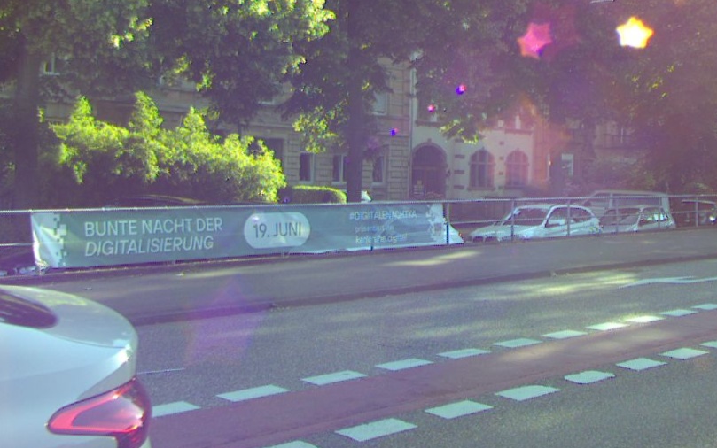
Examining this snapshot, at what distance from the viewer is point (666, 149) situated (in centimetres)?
4328

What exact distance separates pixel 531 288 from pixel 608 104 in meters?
20.7

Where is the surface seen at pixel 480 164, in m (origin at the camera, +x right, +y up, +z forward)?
(7.37, 3.53, 53.62)

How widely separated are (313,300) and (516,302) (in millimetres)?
2411

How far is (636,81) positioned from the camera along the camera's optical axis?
33.2m

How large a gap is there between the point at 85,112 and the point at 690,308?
27528 mm

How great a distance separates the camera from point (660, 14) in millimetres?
36149

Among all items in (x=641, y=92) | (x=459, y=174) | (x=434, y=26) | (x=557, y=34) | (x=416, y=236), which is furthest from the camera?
(x=459, y=174)

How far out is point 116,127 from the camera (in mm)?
29461

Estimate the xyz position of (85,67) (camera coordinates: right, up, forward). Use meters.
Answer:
(-4.85, 2.66, 15.27)

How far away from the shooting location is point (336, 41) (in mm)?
23255

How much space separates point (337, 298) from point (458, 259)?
3873 mm

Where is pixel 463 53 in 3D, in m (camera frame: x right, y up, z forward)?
(2.85, 4.52, 24.05)

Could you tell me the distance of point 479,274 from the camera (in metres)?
12.8

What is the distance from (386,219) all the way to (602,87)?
18487 mm

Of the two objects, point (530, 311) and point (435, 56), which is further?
point (435, 56)

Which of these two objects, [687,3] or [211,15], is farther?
[687,3]

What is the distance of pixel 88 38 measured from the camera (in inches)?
572

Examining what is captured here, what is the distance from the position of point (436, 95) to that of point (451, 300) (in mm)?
14054

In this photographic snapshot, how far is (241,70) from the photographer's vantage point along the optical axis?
1889 cm

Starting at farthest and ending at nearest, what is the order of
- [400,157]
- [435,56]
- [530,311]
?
1. [400,157]
2. [435,56]
3. [530,311]

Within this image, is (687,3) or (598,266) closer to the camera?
(598,266)

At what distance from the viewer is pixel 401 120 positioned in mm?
47162
